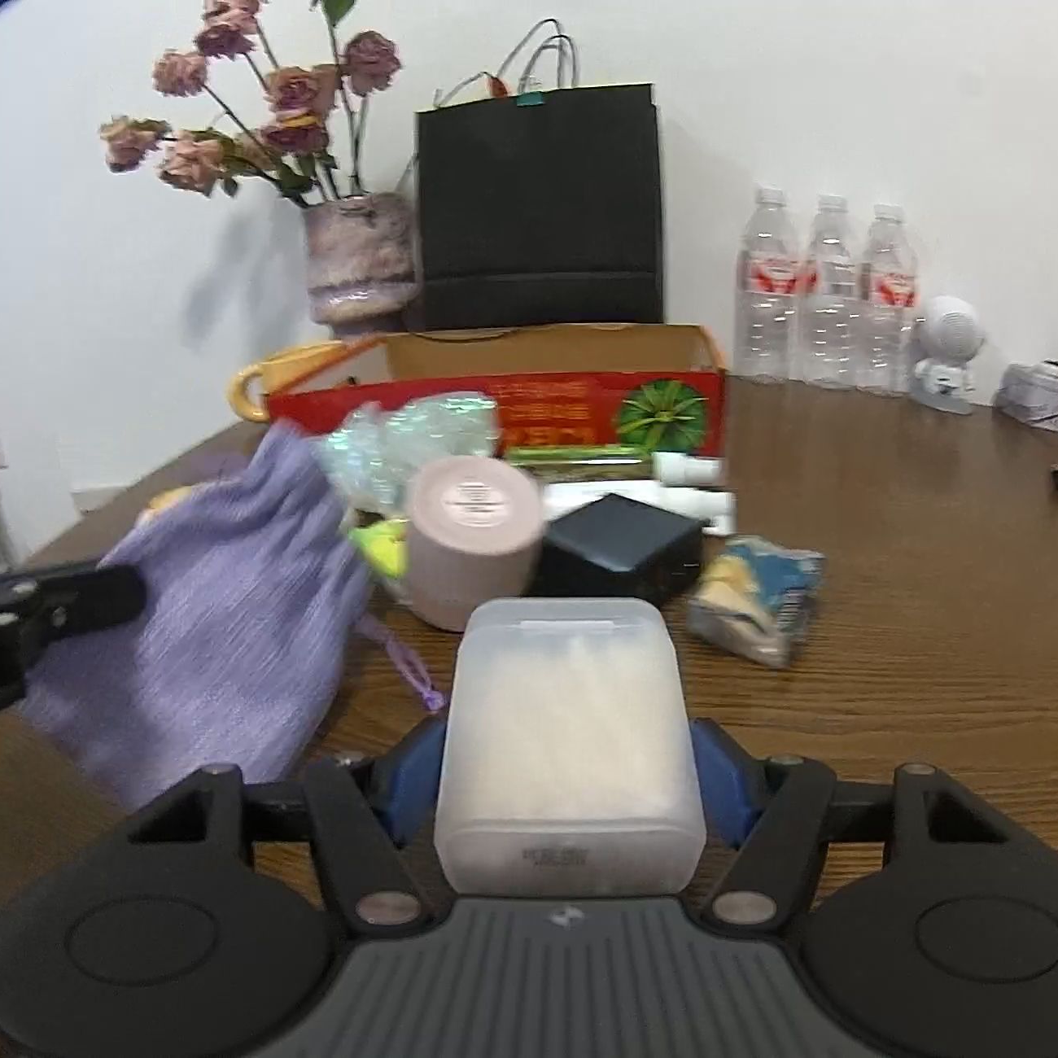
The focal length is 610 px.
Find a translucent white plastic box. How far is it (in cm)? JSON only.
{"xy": [570, 717], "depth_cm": 10.9}
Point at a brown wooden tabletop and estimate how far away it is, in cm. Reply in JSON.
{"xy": [936, 619], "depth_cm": 24.2}
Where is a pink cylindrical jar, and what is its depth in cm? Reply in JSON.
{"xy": [472, 542], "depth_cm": 21.4}
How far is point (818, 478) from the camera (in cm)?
38.2
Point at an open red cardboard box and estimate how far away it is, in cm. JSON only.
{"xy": [537, 400], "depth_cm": 36.8}
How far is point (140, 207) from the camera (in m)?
0.65
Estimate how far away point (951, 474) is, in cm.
39.7
